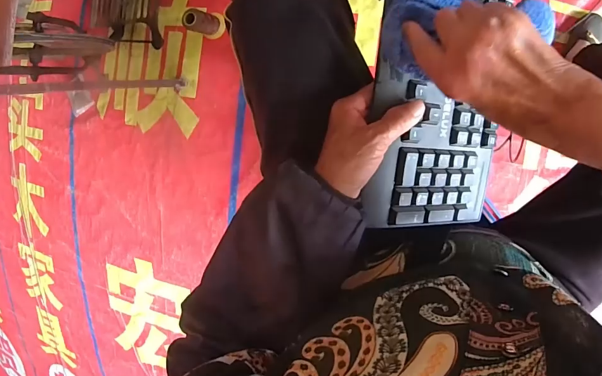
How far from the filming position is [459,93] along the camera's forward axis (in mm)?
219

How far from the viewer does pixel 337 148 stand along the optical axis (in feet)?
1.059

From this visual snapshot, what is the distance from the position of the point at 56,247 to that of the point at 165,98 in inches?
27.78

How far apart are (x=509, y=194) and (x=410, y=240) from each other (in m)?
0.548

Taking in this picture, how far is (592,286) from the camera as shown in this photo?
1.196 feet

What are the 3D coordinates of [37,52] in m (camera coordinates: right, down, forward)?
(-0.490, -0.223, 0.557)

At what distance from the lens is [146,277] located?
3.452 ft

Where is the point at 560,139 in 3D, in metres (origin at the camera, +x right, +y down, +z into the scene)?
(0.159, -0.026, 0.200)

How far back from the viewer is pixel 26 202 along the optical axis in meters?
1.118

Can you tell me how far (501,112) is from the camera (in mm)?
216

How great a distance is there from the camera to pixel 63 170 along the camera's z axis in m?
1.023

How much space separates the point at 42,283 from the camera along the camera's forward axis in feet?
4.007

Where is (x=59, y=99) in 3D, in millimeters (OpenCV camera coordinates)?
(-734, -237, 982)

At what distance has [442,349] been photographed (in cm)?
22.9

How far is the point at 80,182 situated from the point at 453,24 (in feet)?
3.598
